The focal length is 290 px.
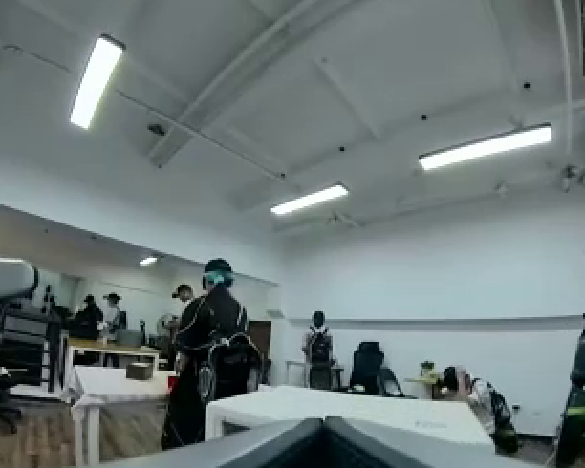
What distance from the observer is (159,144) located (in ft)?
12.115

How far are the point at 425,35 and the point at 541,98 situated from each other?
4.505 feet

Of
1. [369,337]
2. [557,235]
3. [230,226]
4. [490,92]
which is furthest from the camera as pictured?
[230,226]

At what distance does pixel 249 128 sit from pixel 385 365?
3842 millimetres

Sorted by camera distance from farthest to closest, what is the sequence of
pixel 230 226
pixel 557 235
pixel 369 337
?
pixel 230 226 → pixel 369 337 → pixel 557 235

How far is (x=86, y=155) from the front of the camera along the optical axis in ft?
11.473

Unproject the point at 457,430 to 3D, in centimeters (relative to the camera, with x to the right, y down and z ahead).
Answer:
(23.1, 27.5, 30.7)

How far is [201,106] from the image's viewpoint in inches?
125.86

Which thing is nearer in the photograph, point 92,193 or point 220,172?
point 92,193

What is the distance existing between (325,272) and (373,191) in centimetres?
169.2

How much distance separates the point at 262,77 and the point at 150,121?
5.735 ft

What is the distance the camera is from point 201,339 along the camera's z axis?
140.8 centimetres

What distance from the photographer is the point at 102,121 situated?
3.440 m

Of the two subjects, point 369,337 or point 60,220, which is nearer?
point 60,220

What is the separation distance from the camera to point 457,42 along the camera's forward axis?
2.005 m

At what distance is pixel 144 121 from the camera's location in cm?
346.7

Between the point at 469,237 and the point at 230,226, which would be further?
the point at 230,226

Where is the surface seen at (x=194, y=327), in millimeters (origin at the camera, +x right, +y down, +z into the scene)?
(-521, 478, 1419)

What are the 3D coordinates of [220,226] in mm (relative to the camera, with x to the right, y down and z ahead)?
(-1211, -140, 4843)

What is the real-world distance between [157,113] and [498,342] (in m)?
4.621

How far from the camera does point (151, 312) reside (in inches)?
291.38

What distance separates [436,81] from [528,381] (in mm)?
3545

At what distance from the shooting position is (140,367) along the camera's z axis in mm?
1676
